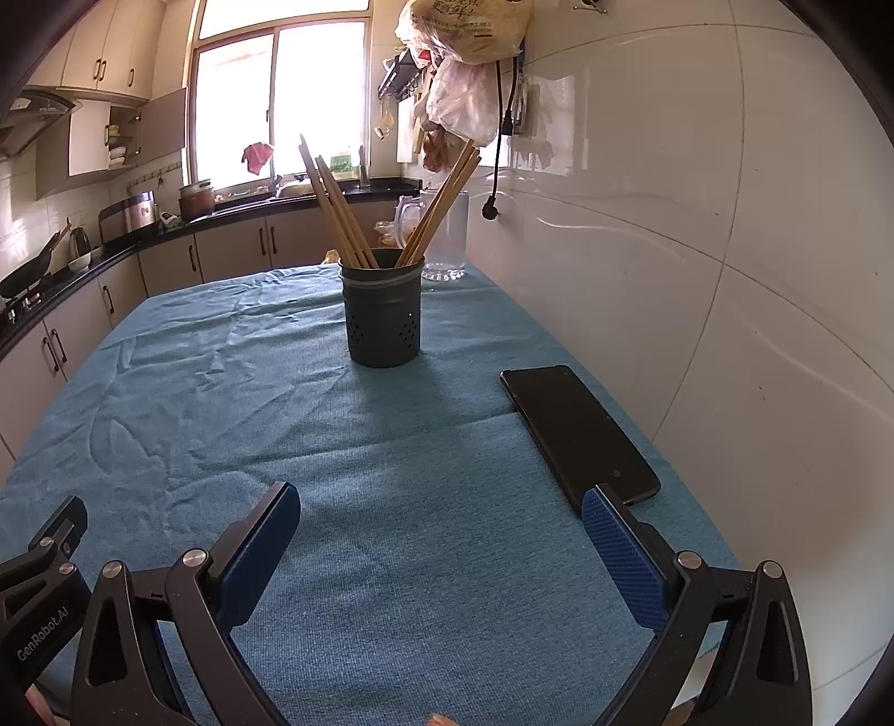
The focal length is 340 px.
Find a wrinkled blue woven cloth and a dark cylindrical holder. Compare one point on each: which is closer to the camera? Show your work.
Wrinkled blue woven cloth: pixel (439, 578), depth ≈ 16.5 cm
Dark cylindrical holder: pixel (383, 301), depth ≈ 28.9 cm
Comparison: 16.5 < 28.9
Closer to the camera: wrinkled blue woven cloth
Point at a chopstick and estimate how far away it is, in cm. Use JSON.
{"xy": [346, 251], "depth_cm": 29.6}
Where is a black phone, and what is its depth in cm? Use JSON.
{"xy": [585, 449], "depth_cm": 23.6}
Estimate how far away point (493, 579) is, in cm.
16.5
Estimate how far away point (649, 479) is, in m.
0.209
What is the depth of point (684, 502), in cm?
19.9
